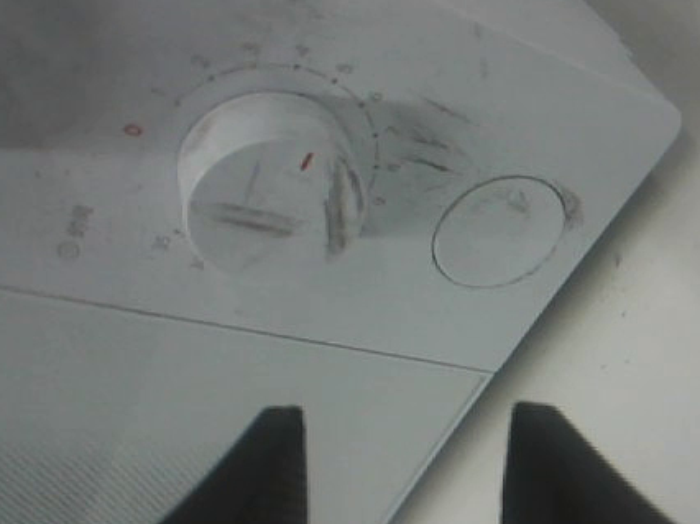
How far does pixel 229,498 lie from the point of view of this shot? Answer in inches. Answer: around 3.5 inches
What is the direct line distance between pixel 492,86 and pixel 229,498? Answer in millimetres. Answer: around 114 millimetres
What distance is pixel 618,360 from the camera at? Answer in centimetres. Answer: around 22.0 centimetres
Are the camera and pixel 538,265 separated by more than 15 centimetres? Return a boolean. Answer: true
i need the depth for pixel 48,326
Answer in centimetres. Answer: around 19.1 centimetres
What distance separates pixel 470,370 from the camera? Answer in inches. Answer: around 9.2 inches
